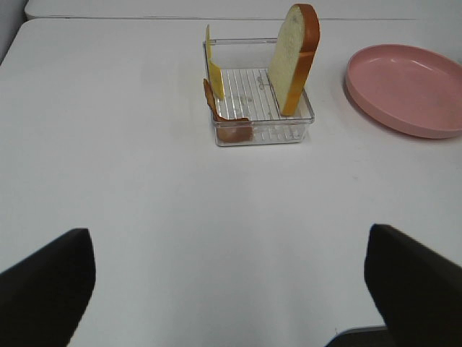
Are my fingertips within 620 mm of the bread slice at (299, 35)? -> yes
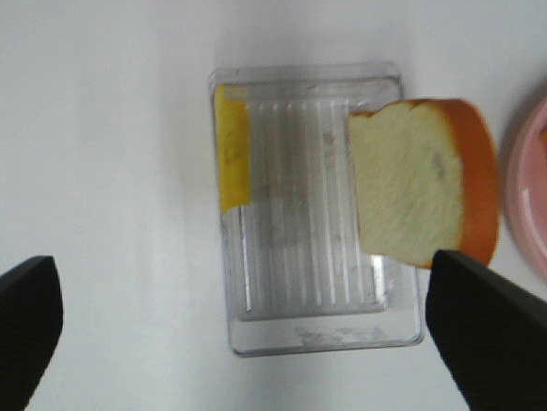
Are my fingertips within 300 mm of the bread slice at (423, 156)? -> yes
